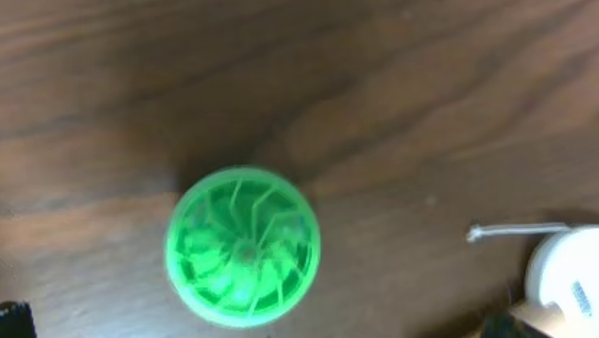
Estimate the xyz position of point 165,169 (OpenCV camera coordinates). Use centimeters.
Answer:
(-5.1, 0.0, 17.2)

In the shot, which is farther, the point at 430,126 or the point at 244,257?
the point at 430,126

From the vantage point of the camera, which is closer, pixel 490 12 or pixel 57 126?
pixel 57 126

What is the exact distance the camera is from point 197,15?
6.95 inches

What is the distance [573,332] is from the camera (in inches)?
7.54

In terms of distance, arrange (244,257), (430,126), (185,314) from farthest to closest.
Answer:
(430,126), (185,314), (244,257)

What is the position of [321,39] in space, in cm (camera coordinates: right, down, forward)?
(0.8, -5.0, 18.5)

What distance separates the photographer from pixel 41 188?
16.4cm

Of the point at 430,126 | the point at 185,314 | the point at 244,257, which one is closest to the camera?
the point at 244,257

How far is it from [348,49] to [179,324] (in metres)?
0.12

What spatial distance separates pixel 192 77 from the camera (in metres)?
0.17

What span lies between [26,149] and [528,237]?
19.9 centimetres

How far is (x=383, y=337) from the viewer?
18.6cm

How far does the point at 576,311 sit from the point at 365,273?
8.3 centimetres

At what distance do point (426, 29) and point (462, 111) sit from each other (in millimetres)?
36

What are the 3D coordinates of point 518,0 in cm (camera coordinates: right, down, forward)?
(8.9, -6.9, 20.2)

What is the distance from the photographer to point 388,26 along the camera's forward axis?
0.19 meters

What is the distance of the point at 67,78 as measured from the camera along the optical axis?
16.7 centimetres

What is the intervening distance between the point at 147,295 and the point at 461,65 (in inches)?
6.00

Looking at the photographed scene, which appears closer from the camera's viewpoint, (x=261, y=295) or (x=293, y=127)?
(x=261, y=295)

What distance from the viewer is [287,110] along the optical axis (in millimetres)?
182

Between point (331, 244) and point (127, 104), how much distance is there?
0.309 feet

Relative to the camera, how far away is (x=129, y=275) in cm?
16.9
